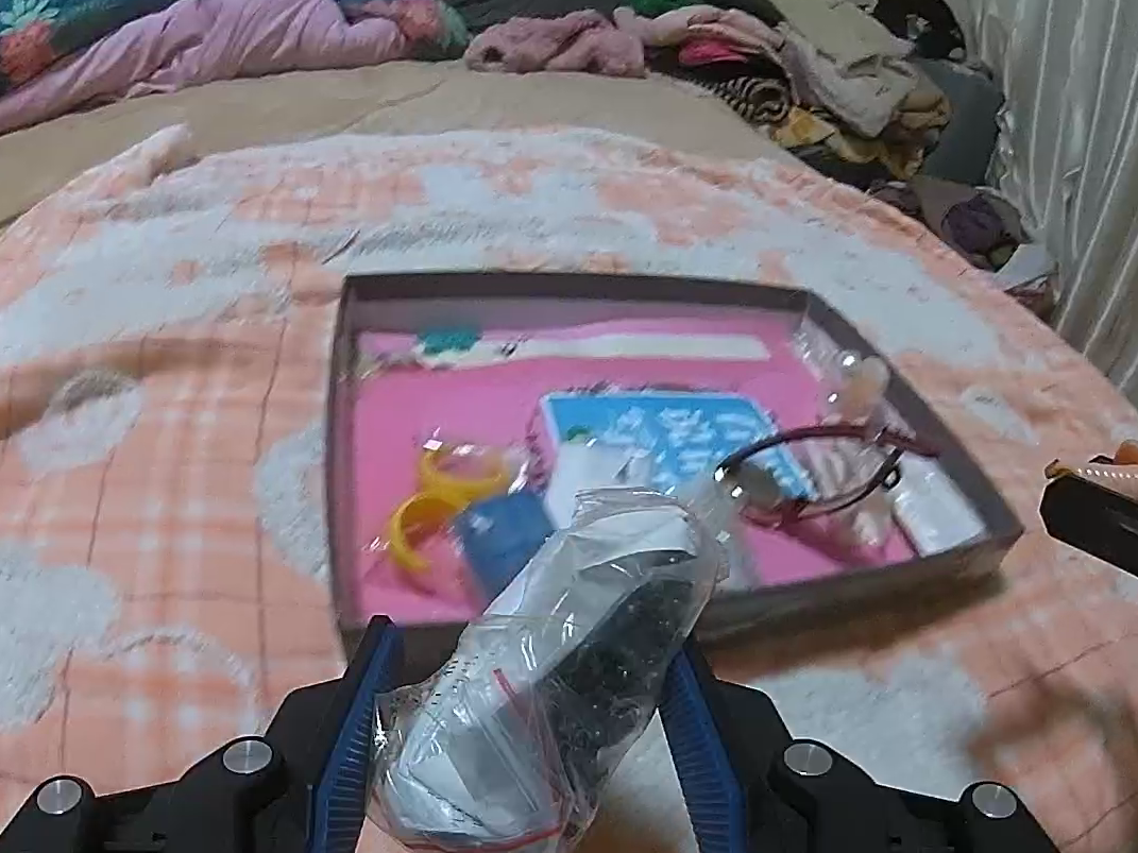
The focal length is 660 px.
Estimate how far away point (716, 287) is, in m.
0.39
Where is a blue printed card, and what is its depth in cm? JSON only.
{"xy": [663, 431], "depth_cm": 31.7}
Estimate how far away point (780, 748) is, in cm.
7.7
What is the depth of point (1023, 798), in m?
0.19
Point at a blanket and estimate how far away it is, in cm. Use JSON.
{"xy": [47, 490], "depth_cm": 25.1}
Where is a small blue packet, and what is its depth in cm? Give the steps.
Position in the image: (509, 543)
Edge pixels: (465, 560), (552, 523)
Size in the image = sqrt((552 - 465)^2 + (560 - 523)^2) = 95 px
Real size: about 3.2 cm
Distance from the camera = focal length * real size / size in the image = 660 * 3.2 / 95 = 22.2 cm
